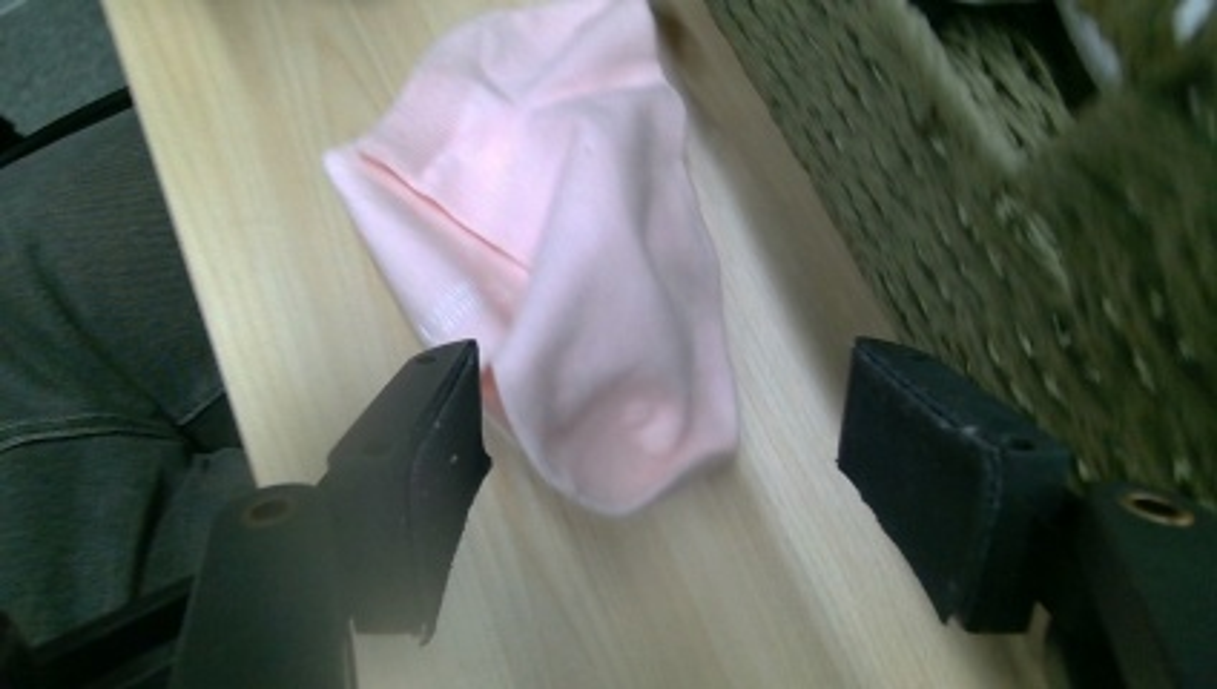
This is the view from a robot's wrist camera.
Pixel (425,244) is 1.9 cm above the table.
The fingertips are 7.0 cm off the table.
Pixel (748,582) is 0.0 cm above the table.
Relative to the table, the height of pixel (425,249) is 1.9 cm.
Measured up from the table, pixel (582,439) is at 1.5 cm.
